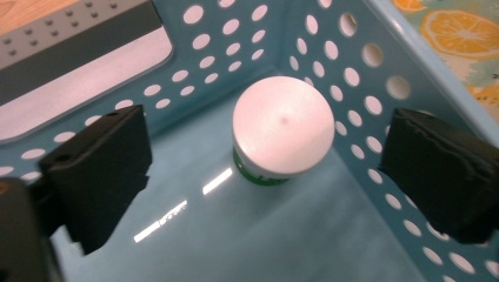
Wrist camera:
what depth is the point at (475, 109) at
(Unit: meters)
0.075 m.
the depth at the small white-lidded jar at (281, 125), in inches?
3.9 in.
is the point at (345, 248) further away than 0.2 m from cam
No.
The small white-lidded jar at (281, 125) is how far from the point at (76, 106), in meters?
0.087 m.
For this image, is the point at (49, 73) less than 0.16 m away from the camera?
Yes.
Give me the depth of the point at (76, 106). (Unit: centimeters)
10.9 cm.
